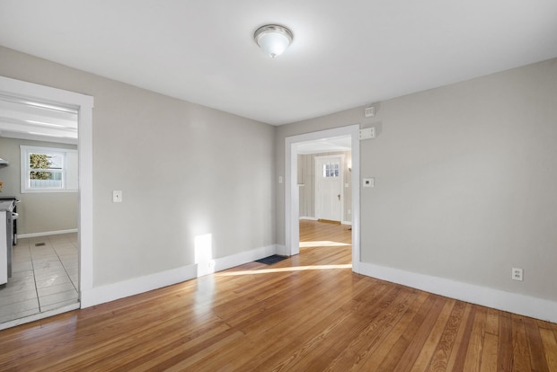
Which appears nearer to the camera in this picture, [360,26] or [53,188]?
[360,26]

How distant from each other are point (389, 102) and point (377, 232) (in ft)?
5.72

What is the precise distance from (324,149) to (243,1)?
22.2 feet

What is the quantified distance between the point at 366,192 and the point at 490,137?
1.46 meters

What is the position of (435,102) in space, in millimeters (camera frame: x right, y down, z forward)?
(1852, -981, 2919)

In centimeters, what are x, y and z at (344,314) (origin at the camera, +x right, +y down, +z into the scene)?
(65, 127, 244)

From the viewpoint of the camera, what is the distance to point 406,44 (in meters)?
2.03

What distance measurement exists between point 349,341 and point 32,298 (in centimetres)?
331

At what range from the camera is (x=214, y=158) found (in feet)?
12.1

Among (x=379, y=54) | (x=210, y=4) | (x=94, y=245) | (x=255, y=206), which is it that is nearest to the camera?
(x=210, y=4)

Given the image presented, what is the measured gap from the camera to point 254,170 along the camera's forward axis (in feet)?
14.2

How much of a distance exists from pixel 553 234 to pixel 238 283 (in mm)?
3306

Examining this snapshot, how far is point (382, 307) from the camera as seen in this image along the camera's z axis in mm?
2567

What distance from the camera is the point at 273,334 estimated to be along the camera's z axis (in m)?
2.11

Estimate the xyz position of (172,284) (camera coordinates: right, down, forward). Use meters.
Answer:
(-1.37, 1.26, 3.17)

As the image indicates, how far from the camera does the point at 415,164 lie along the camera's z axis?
307cm

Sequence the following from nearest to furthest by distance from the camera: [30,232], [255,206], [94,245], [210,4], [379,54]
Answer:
[210,4]
[379,54]
[94,245]
[255,206]
[30,232]

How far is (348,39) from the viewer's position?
1976 millimetres

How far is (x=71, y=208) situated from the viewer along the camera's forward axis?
6.41 meters

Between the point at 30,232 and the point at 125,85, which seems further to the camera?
the point at 30,232

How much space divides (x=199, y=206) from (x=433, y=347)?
9.77ft

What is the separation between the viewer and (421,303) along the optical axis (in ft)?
8.74
